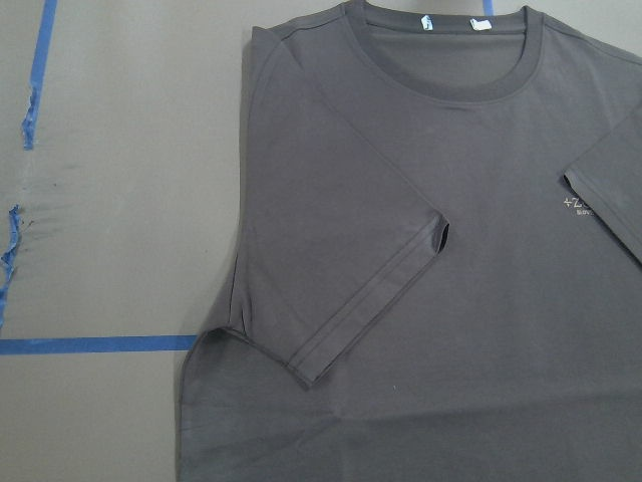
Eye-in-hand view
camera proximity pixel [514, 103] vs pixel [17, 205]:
pixel [17, 205]
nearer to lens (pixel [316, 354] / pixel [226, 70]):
pixel [316, 354]
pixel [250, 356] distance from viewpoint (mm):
327
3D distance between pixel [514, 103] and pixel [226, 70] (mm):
265
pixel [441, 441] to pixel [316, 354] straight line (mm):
107
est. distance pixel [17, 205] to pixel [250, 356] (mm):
201
